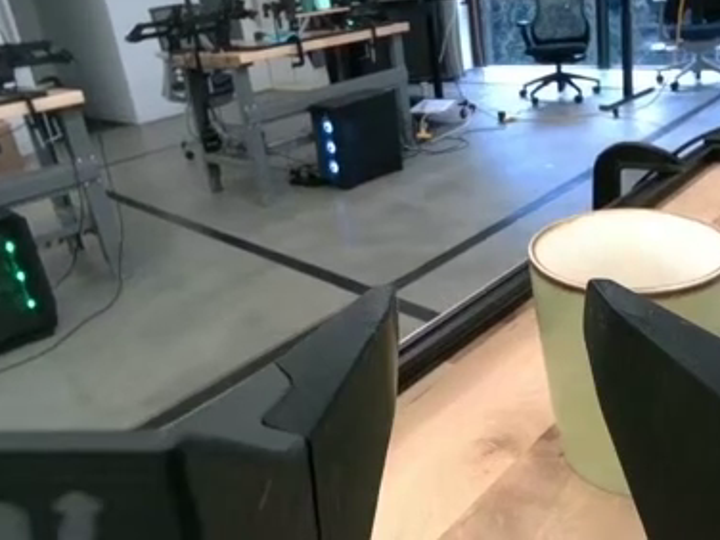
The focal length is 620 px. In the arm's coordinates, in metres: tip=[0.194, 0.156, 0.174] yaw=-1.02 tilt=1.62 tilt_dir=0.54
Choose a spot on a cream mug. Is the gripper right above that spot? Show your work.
Cream mug: at (648, 249)
Where the gripper would land: below the picture
Offset right in the picture: about 0.085 m
Offset up in the picture: about 0.169 m
Picture right, in the arm's axes = (cos(yaw), sin(yaw)) = (cos(-1.02), sin(-1.02)) = (0.523, -0.852)
Picture up, in the arm's axes = (-sin(yaw), cos(yaw)) = (0.852, 0.523)
Move = offset right * picture right + offset up * picture up = 0.085 * (0.523, -0.852) + 0.169 * (0.852, 0.523) = (0.188, 0.016) m
New position = tip + move = (0.194, 0.156) + (0.188, 0.016) = (0.382, 0.172) m
Distance to move = sqrt(0.188^2 + 0.016^2) = 0.189 m
Lined up (within 0.02 m)? 0.189 >= 0.02, so no
